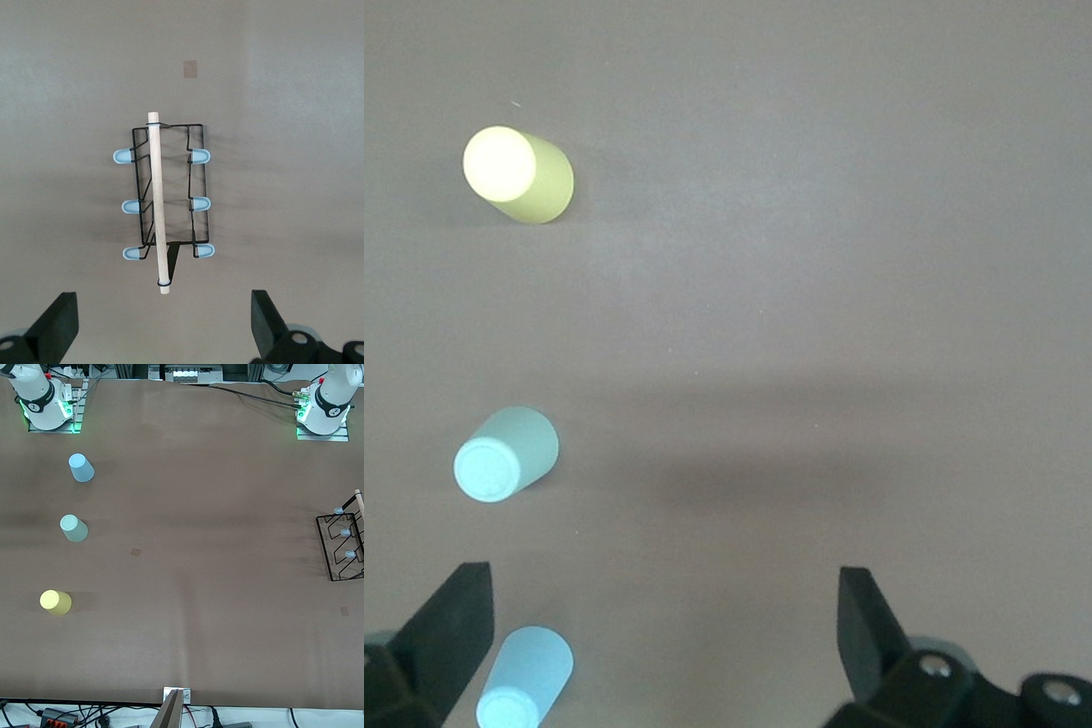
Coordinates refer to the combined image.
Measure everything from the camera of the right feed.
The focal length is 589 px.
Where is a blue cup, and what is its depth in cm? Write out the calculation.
Location: (526, 678)
Endpoints: (491, 667), (558, 697)
Span in the image = sqrt((558 - 491)^2 + (697 - 667)^2) = 73 px
Physical span ≈ 6.8 cm
Distance = focal length * physical span / span in the image = 589 * 6.8 / 73 = 54.9 cm
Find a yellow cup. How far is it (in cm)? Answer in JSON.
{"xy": [516, 172], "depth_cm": 44.7}
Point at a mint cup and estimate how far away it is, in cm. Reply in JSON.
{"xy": [504, 456], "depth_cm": 48.1}
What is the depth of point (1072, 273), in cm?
53.2
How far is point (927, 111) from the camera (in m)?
0.516
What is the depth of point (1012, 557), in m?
0.571
